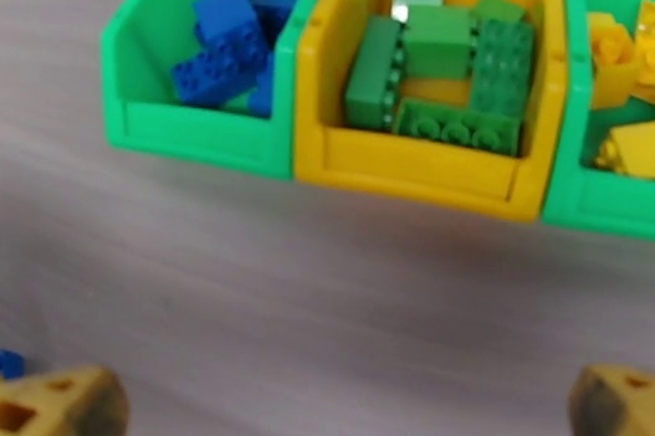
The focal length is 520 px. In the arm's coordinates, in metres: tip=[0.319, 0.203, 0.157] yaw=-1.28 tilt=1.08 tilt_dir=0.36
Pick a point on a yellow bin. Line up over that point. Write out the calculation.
Yellow bin: at (419, 169)
Spot straight below the gripper: (398, 434)
Gap right in the image ≈ 0.016 m
Gap up in the image ≈ 0.116 m
Image right, in the arm's axes = (cos(yaw), sin(yaw)) = (cos(-1.28), sin(-1.28)) = (0.287, -0.958)
Image up, in the arm's axes = (-sin(yaw), cos(yaw)) = (0.958, 0.287)
Move = gap right × image right + gap up × image up = 0.016 × (0.287, -0.958) + 0.116 × (0.958, 0.287) = (0.116, 0.018) m
Goal = tip + move = (0.319, 0.203) + (0.116, 0.018) = (0.435, 0.221) m
Length of the move = √(0.116² + 0.018²) = 0.117 m
Lined up already (within 0.02 m)? 0.117 ≥ 0.02, so no
